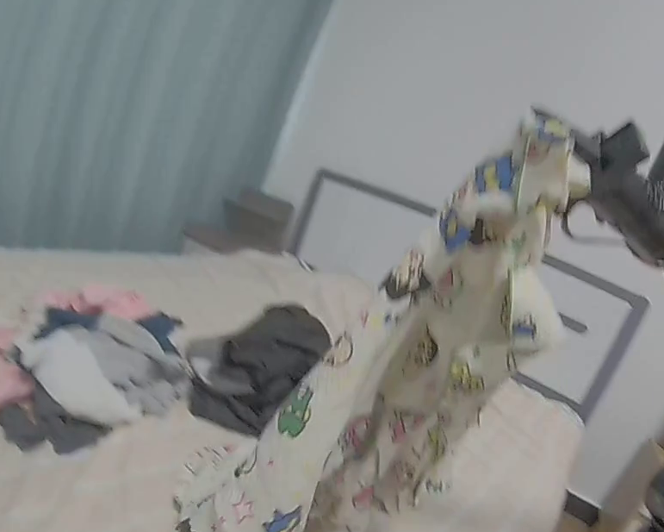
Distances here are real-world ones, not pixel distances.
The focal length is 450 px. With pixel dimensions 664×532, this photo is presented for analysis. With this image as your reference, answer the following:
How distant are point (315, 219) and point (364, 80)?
661 mm

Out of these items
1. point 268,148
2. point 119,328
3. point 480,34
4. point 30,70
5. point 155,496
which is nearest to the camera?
point 155,496

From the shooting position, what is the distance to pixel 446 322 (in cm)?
35.3

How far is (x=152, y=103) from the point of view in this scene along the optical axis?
164.3cm

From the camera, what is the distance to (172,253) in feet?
6.560

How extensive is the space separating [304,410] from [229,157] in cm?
185.7

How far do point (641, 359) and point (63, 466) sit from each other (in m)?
1.539

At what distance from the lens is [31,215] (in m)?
1.419

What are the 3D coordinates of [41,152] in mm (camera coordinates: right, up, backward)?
(-956, 405, -1377)

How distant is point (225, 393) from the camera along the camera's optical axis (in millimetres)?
745

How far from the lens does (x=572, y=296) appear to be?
1359mm

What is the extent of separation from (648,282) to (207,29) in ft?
6.023

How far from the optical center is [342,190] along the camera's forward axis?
1995mm

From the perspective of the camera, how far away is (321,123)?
2.108m

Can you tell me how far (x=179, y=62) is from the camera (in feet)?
5.458

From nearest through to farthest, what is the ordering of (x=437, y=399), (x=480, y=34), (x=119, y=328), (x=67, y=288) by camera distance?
(x=437, y=399), (x=119, y=328), (x=67, y=288), (x=480, y=34)

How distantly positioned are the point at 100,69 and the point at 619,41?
1801 mm

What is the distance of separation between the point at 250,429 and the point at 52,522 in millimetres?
339

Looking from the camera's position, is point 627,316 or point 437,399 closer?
point 437,399

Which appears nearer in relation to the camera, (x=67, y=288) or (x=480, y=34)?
(x=67, y=288)

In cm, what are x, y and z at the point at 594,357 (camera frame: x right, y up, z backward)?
(87.1, -27.8, -130.3)

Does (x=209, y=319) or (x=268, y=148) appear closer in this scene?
(x=209, y=319)

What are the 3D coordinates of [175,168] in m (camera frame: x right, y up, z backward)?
(-0.646, 0.412, -1.845)
